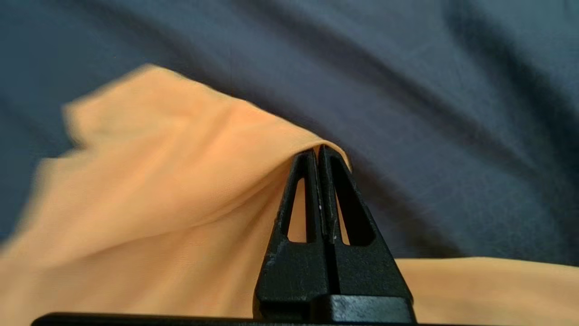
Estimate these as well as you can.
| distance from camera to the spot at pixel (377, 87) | 184 mm. |
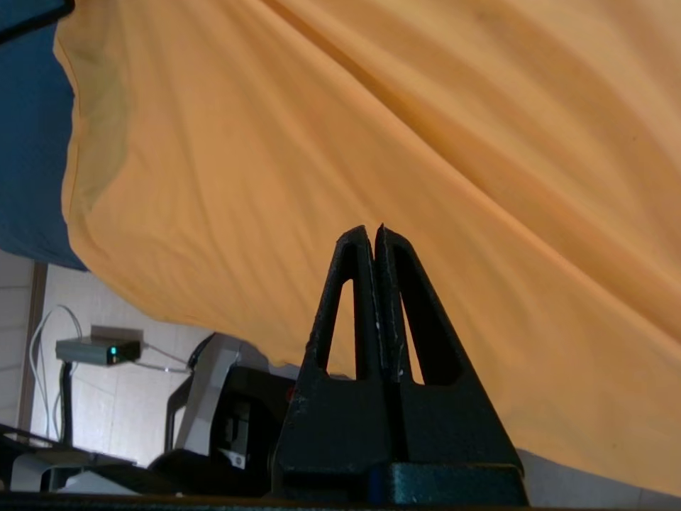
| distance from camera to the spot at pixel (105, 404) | 1378 mm. |
